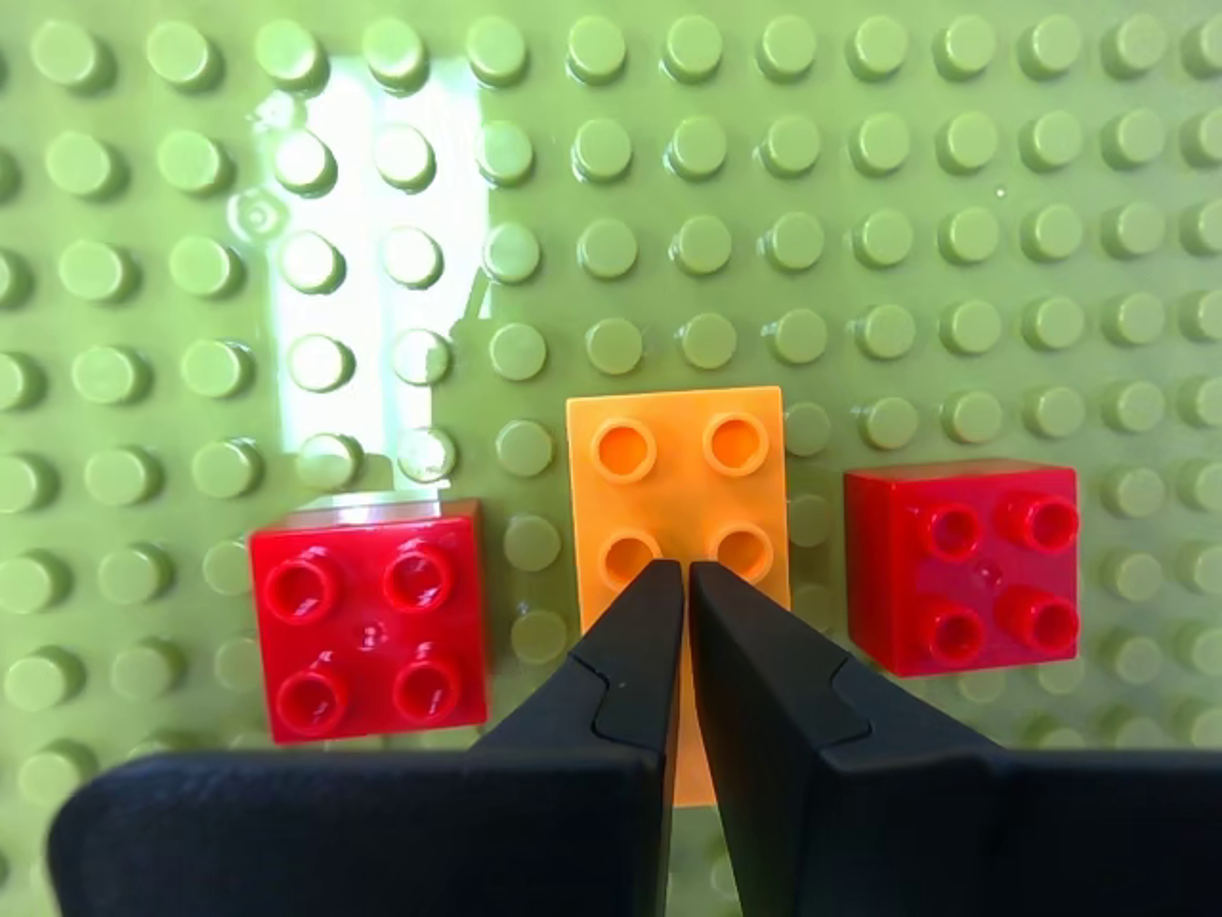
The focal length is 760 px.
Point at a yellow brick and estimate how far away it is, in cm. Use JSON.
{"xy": [678, 447], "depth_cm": 11.1}
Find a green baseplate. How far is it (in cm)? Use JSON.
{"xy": [766, 190], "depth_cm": 12.6}
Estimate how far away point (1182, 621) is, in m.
0.143
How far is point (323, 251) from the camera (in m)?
0.118
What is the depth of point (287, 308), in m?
0.120
